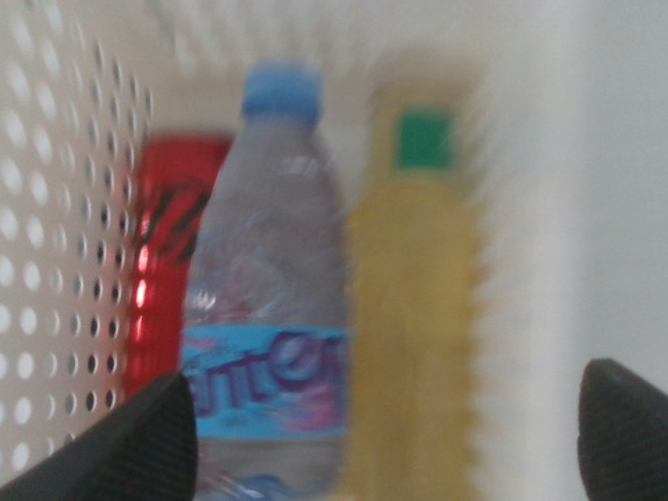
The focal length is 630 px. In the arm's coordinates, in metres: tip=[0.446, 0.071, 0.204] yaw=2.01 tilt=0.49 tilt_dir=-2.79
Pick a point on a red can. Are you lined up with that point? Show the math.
Red can: pixel (170, 265)
Where the gripper would land: (361, 363)
Offset right in the image ~ -0.086 m
Offset up in the image ~ 0.048 m
Image right, in the arm's axes = (cos(yaw), sin(yaw)) = (cos(2.01), sin(2.01)) = (-0.425, 0.905)
Image up, in the arm's axes = (-sin(yaw), cos(yaw)) = (-0.905, -0.425)
Move = offset right * image right + offset up * image up = -0.086 * (-0.425, 0.905) + 0.048 * (-0.905, -0.425) = (-0.007, -0.098) m
Goal = tip + move = (0.446, 0.071) + (-0.007, -0.098) = (0.439, -0.027) m
Length of the move = sqrt((-0.007)**2 + (-0.098)**2) = 0.098 m
Lined up (within 0.02 m)? 0.098 >= 0.02, so no
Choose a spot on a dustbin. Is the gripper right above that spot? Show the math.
Dustbin: pixel (41, 238)
Where the gripper would land: (361, 363)
Offset right in the image ~ -0.113 m
Offset up in the image ~ 0.052 m
Image right, in the arm's axes = (cos(yaw), sin(yaw)) = (cos(2.01), sin(2.01)) = (-0.425, 0.905)
Image up, in the arm's axes = (-sin(yaw), cos(yaw)) = (-0.905, -0.425)
Move = offset right * image right + offset up * image up = -0.113 * (-0.425, 0.905) + 0.052 * (-0.905, -0.425) = (0.001, -0.124) m
Goal = tip + move = (0.446, 0.071) + (0.001, -0.124) = (0.447, -0.053) m
Length of the move = sqrt(0.001**2 + (-0.124)**2) = 0.124 m
Lined up (within 0.02 m)? 0.124 >= 0.02, so no
